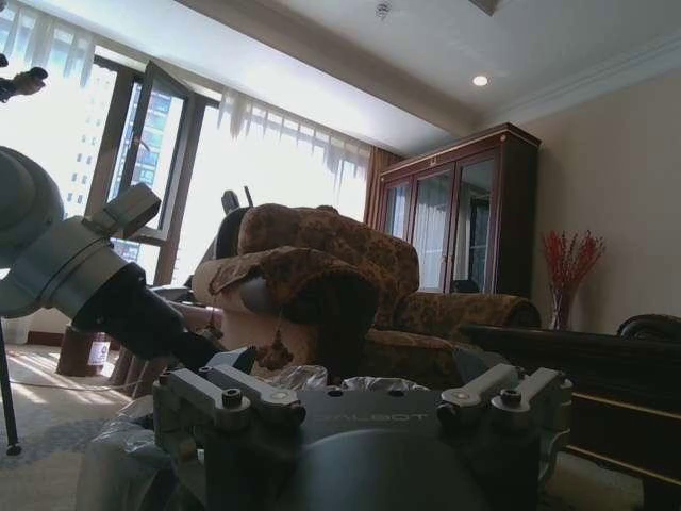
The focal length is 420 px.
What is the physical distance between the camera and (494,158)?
3079mm

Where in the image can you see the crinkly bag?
[310,375]

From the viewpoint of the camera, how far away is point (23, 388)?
5.875 feet

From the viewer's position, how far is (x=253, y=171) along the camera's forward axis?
12.483ft

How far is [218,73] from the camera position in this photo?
11.194 ft

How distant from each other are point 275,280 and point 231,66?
2.745 metres

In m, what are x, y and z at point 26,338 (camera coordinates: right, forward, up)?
(-2.198, 2.946, -0.567)

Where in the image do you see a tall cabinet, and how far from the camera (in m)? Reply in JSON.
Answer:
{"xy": [458, 213], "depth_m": 3.320}

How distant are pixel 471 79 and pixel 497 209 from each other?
1.117 meters

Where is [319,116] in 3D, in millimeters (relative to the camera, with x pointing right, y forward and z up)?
(-131, 3889, 1333)

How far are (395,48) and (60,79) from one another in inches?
100.58

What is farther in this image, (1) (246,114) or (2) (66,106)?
(1) (246,114)

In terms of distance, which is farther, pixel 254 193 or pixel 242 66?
pixel 254 193

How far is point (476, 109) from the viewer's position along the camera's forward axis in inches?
145.31

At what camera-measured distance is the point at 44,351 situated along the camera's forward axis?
273.0 centimetres

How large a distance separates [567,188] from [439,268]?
1095 millimetres

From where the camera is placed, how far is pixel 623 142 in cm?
269.8

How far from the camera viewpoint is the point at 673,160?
244.0cm

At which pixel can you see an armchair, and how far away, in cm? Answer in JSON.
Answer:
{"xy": [320, 267], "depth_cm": 113.7}

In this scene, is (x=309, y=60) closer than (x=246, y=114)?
Yes
